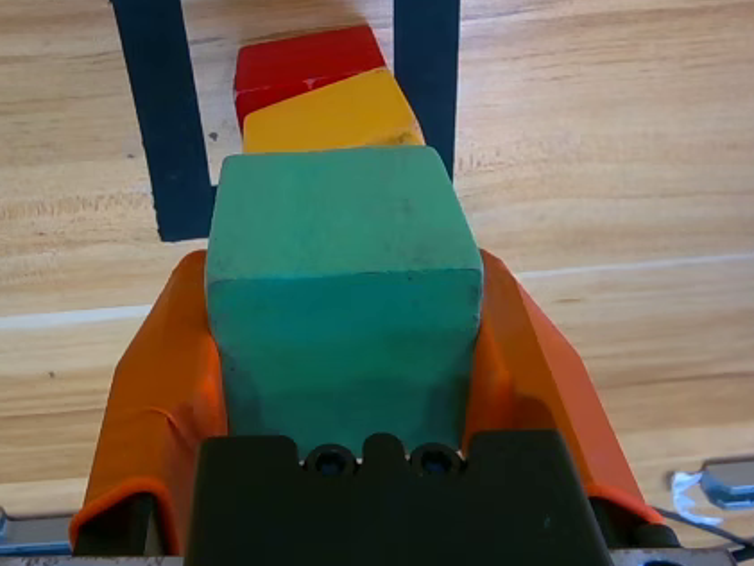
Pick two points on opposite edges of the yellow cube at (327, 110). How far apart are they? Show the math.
Real span ≈ 3.9 cm
Edges: (247, 116), (408, 106)
Span in pixels = √((408 - 247)² + (116 - 106)²) = 161 px
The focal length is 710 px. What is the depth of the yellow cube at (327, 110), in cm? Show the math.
Distance from the camera = focal length × real span / span in pixels = 710 × 3.9 / 161 = 17.2 cm
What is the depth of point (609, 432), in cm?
9.5
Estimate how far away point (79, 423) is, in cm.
29.4
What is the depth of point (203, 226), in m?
0.25
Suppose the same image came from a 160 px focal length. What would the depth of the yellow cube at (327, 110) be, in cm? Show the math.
Distance from the camera = focal length × real span / span in pixels = 160 × 3.9 / 161 = 3.9 cm
